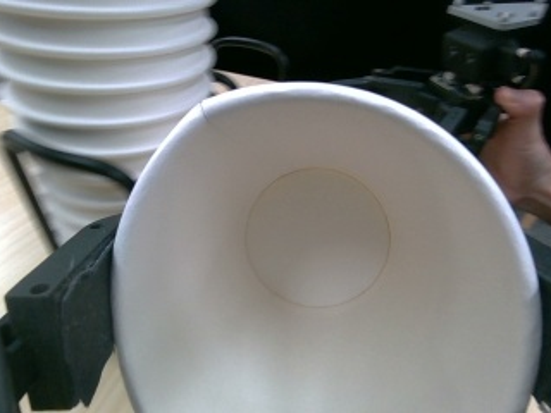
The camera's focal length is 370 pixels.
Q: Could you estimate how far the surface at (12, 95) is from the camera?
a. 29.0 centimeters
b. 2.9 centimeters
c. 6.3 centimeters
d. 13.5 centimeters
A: d
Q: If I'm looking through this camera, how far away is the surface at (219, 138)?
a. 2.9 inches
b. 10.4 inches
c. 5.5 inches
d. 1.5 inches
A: a
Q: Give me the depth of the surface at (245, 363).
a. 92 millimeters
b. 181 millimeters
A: a
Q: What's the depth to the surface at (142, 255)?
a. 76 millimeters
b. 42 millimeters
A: a
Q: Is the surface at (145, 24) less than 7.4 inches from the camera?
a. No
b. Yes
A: b
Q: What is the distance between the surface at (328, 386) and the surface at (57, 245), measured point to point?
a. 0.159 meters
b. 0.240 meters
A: a
